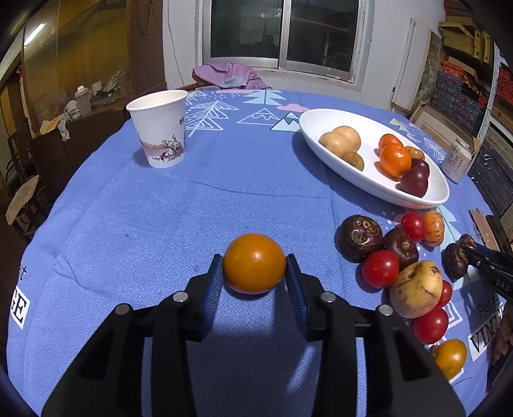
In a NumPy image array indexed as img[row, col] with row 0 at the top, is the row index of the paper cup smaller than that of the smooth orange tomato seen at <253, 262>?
yes
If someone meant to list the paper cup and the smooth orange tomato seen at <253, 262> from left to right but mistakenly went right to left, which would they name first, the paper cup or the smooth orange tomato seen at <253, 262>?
the smooth orange tomato
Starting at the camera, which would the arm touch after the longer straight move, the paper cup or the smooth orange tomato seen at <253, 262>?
the paper cup
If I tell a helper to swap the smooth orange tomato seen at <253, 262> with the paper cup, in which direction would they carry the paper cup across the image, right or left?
right
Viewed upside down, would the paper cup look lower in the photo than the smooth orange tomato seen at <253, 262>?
yes
